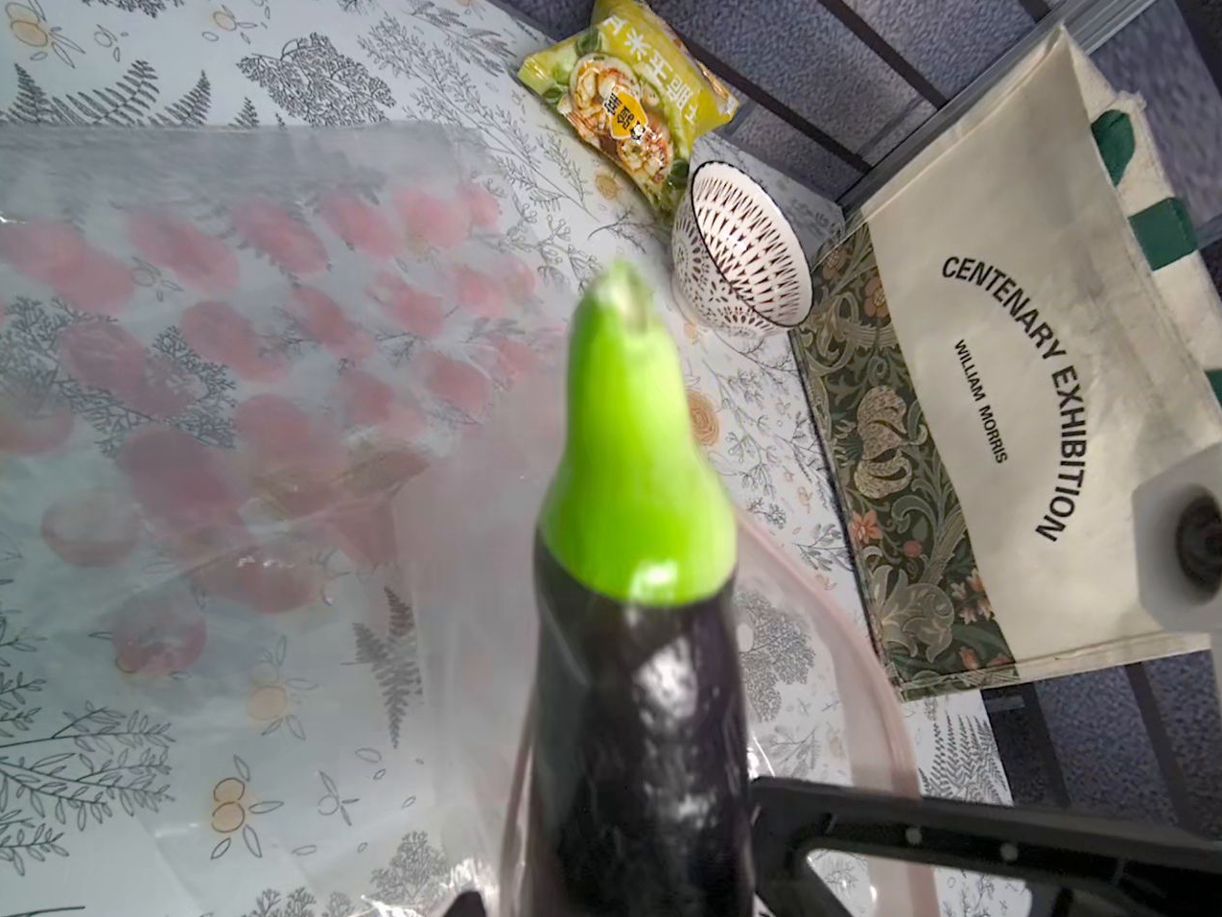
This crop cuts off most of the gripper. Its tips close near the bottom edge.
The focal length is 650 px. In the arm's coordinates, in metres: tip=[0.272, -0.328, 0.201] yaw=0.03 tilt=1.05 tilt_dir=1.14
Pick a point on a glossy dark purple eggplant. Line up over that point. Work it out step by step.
Glossy dark purple eggplant: pixel (644, 736)
Spot straight below the gripper: (626, 915)
Offset right in the picture: about -0.021 m, after correcting for the viewing angle (in raw pixels, the point is right of the landing spot)
Offset up in the picture: about 0.018 m
Picture right, in the arm's axes = (cos(yaw), sin(yaw)) = (cos(0.03), sin(0.03)) = (1.000, 0.030)
Picture up, in the arm's axes = (-sin(yaw), cos(yaw)) = (-0.030, 1.000)
Move = offset right * picture right + offset up * picture up = -0.021 * (1.000, 0.030) + 0.018 * (-0.030, 1.000) = (-0.022, 0.017) m
New position = tip + move = (0.272, -0.328) + (-0.022, 0.017) = (0.250, -0.311) m
Length of the move = sqrt((-0.022)^2 + 0.017^2) = 0.028 m
Lined up to begin with (within 0.02 m)? 0.028 >= 0.02, so no
